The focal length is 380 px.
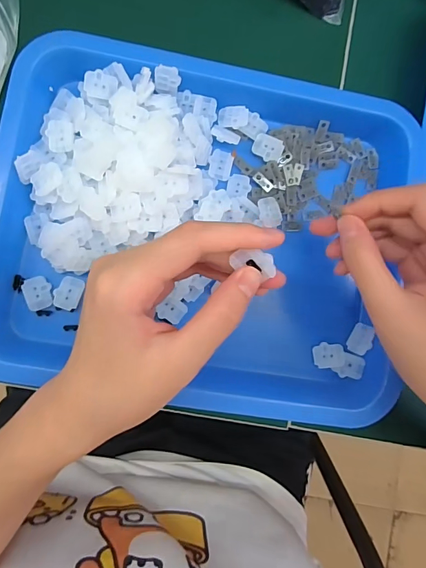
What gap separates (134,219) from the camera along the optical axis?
235 mm

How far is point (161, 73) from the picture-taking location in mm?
239

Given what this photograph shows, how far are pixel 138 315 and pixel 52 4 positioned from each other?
230 millimetres

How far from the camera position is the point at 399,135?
265 millimetres

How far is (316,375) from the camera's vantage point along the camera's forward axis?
0.287m

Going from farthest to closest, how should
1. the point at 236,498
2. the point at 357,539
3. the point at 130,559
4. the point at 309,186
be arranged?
the point at 357,539 → the point at 236,498 → the point at 130,559 → the point at 309,186

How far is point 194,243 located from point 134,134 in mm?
105

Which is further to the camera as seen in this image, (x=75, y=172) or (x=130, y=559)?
(x=130, y=559)

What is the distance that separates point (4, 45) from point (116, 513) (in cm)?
39.4

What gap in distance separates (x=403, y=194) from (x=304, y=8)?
0.192m

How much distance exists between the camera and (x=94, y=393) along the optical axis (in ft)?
0.595

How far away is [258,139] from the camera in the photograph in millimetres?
265

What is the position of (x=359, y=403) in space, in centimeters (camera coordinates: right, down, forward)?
(9.7, 7.8, 26.6)

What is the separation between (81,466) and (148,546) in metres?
0.142

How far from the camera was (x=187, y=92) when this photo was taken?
0.254 meters

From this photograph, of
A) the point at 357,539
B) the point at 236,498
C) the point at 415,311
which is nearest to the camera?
the point at 415,311

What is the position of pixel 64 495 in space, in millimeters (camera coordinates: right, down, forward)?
(-146, 206, 393)

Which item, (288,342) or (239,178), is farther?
(288,342)

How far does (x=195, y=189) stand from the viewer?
25.2cm

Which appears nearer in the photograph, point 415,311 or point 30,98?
point 415,311

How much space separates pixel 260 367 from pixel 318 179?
148 millimetres

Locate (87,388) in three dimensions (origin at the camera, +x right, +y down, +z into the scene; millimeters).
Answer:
(-59, 47, 181)

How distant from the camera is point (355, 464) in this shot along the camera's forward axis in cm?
112.3
